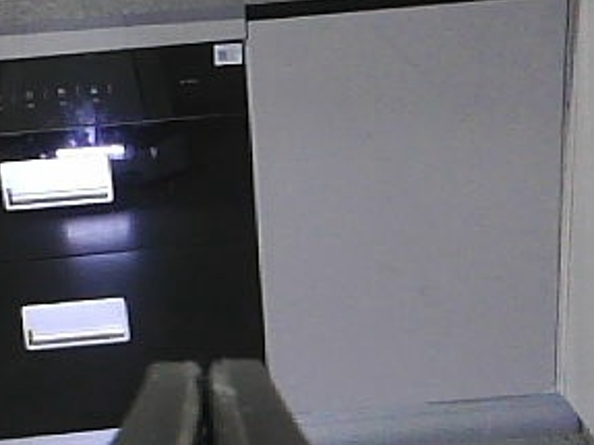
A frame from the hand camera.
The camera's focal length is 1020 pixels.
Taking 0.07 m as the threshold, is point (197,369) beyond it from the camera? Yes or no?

yes

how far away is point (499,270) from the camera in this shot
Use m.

1.63

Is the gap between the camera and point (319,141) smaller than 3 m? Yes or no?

yes

